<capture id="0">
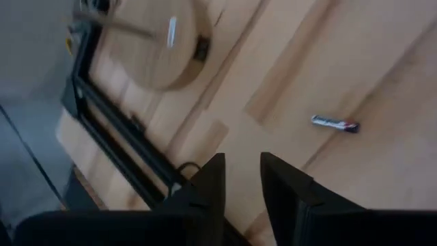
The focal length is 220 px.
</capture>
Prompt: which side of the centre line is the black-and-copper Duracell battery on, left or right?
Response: Right.

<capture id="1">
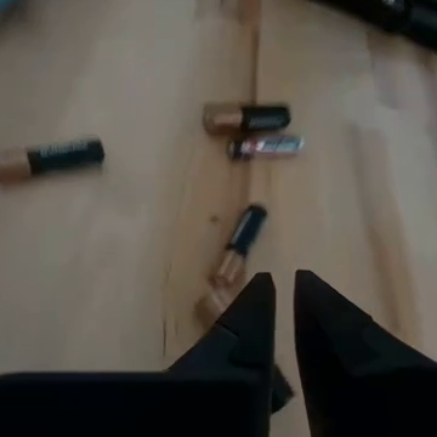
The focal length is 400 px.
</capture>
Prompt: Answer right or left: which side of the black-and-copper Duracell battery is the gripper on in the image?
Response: Right.

